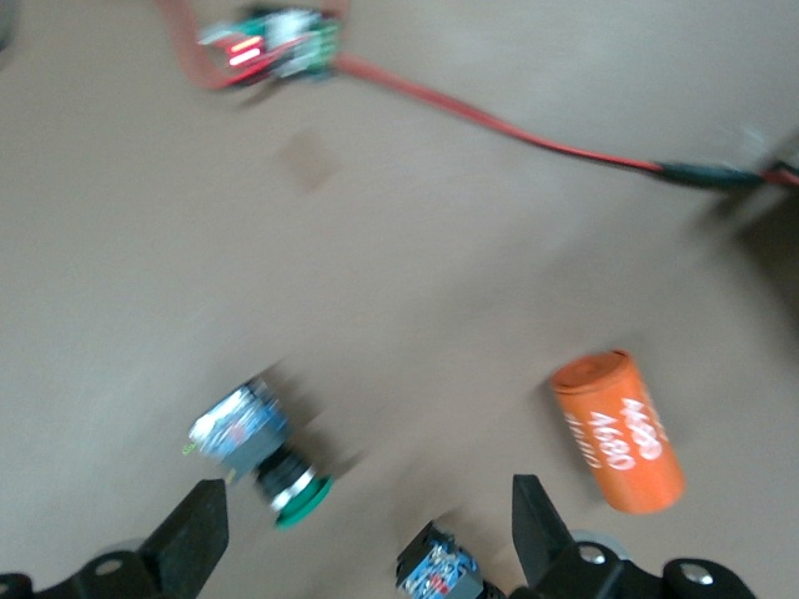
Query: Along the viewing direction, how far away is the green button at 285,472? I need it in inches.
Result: Maybe 10.3 in.
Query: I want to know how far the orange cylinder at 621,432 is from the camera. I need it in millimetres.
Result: Close to 250 mm.
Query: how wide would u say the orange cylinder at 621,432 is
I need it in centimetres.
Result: Around 4.5 cm across.
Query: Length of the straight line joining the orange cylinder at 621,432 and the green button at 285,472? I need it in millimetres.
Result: Estimated: 179 mm.
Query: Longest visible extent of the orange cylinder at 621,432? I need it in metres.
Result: It measures roughly 0.089 m.
